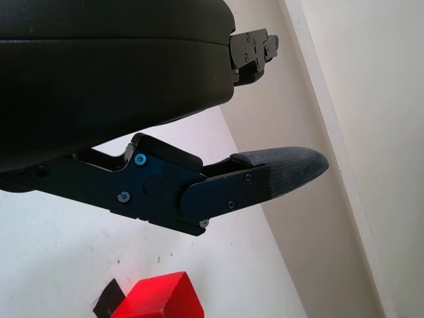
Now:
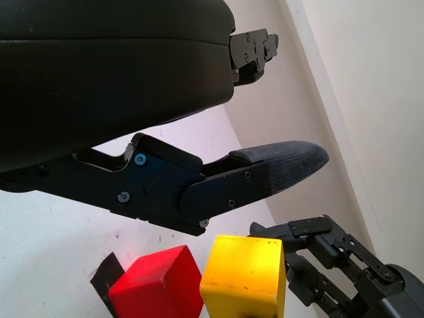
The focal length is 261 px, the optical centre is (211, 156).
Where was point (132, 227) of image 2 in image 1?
[132, 250]
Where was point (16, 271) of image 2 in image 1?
[22, 310]
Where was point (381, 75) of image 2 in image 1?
[380, 85]
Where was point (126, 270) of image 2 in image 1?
[127, 295]
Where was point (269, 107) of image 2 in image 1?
[268, 114]
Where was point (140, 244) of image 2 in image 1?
[140, 266]
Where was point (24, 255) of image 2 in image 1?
[30, 292]
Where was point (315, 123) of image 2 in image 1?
[312, 131]
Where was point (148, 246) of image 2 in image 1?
[148, 267]
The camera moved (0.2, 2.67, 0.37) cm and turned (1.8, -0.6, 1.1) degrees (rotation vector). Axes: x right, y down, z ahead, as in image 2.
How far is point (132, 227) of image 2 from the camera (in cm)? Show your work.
Match in image 1: (132, 250)
Lens distortion: small
Corrected for the turn = (132, 250) rotated by (-1.8, 0.6, -1.1) degrees = (136, 261)
Shift in y = 261 - 227 = 34 px
Pixels from centre = 261 - 156 = 105 px
Depth = (focal length · move down - pixels from centre · move ahead) / shift = (261 · 2.67 - 105 · 0.37) / 34 = (696.87 - 38.85) / 34 = 658.02 / 34 = 19.4 cm
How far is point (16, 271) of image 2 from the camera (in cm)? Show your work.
Match in image 1: (22, 310)
Lens distortion: small
Corrected for the turn = (22, 310) rotated by (-1.8, 0.6, -1.1) degrees = (26, 324)
Shift in y = 324 - 271 = 53 px
Pixels from centre = 324 - 156 = 168 px
Depth = (focal length · move down - pixels from centre · move ahead) / shift = (261 · 2.67 - 168 · 0.37) / 53 = (696.87 - 62.16) / 53 = 634.71 / 53 = 12.0 cm
